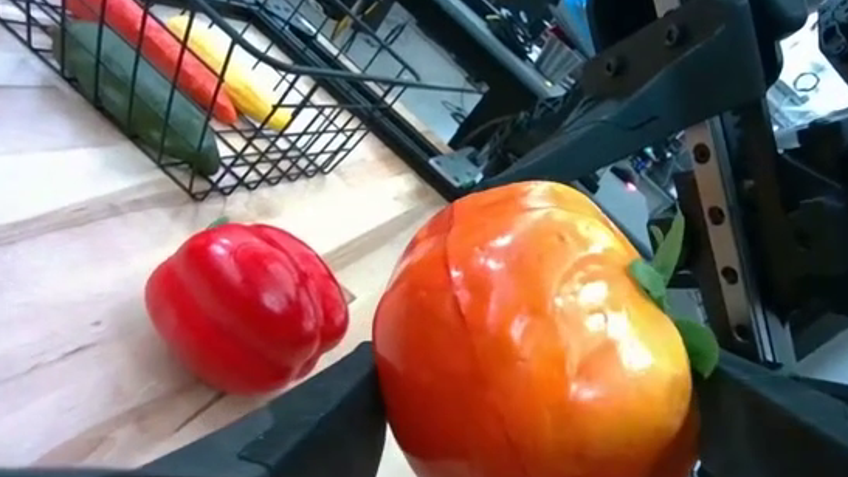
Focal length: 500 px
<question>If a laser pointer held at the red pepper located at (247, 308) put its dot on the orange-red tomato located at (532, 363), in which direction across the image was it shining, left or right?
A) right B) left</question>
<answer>A)</answer>
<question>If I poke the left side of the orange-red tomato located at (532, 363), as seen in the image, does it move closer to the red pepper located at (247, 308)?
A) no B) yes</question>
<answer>A)</answer>
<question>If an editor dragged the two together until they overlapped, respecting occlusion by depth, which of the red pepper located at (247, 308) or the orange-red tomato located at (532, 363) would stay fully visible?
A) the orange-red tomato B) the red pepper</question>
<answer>A)</answer>
